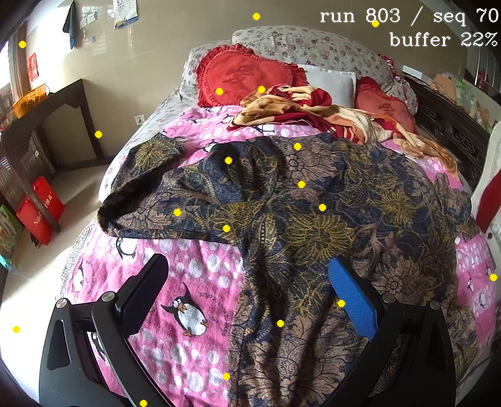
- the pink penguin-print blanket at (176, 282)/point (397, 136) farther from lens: Point (397, 136).
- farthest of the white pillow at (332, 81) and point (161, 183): The white pillow at (332, 81).
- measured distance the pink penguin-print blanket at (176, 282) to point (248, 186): 15.6 centimeters.
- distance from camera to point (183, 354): 14.8 centimeters.
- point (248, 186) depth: 26.3 centimeters.
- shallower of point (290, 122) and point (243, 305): Point (243, 305).
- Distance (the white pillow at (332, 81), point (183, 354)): 94.0 centimeters.
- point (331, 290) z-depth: 19.3 centimeters.
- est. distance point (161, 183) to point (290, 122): 27.1 centimeters.
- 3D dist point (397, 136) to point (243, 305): 57.8 centimeters.
